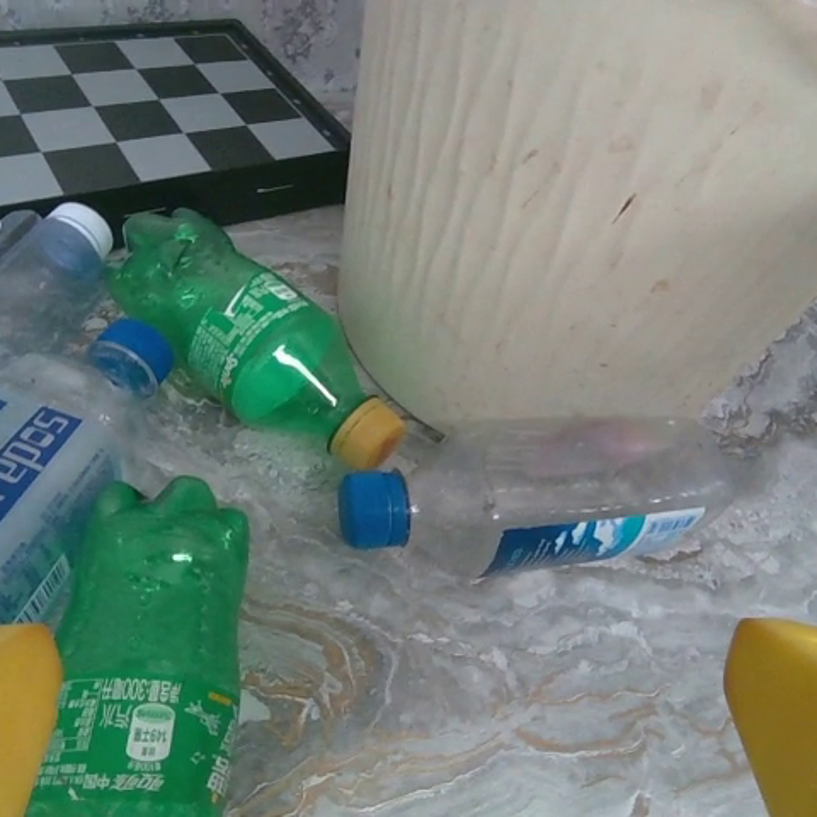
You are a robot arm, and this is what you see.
If the yellow cap at (373, 429) were set centered on the green bottle at (256, 341), would some of the green bottle at (256, 341) still show around it when seen from above?
Answer: yes
Which way, right or left in the camera view, would the blue-capped bottle at (516, 494) need to slide to close the horizontal gap with the yellow cap at (373, 429)?
Answer: left
When adding a border on one side to centre the checkerboard at (145, 118), which side is left without a border, left or right?
Answer: right
